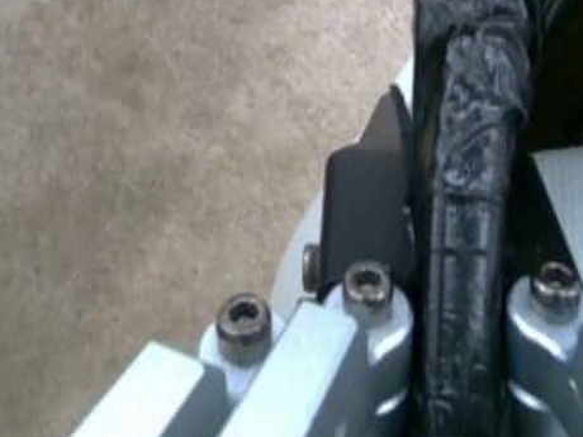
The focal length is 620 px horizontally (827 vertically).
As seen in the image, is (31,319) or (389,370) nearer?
(389,370)

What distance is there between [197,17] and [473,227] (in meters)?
0.522

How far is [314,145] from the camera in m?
0.549

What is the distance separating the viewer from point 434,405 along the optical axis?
90mm

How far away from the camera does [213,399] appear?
0.085 m

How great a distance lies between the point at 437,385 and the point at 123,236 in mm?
427

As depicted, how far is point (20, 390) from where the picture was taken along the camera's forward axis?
442 mm

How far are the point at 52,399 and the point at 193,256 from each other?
0.118m

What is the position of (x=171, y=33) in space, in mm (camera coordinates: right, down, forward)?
(-106, -126, 569)

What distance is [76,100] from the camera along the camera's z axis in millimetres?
528

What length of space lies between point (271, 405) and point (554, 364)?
0.040 metres

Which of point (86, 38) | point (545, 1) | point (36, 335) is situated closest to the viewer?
point (545, 1)

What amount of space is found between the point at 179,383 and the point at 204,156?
0.452 m

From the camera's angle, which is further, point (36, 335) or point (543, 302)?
point (36, 335)

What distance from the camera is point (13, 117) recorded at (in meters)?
0.515

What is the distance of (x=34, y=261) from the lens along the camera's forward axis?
1.557 ft

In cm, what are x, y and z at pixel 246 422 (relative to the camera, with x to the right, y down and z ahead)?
(-0.5, 1.7, 7.5)

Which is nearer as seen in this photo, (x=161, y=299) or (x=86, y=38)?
(x=161, y=299)

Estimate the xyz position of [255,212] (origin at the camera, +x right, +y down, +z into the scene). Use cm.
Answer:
(-2.8, -0.5, 51.6)

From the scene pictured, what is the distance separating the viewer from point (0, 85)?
52.3 cm

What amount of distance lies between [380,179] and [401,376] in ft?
0.098

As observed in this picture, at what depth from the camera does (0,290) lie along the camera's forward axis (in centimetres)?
46.3

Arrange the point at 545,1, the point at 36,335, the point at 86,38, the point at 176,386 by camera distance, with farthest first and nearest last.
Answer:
the point at 86,38, the point at 36,335, the point at 545,1, the point at 176,386
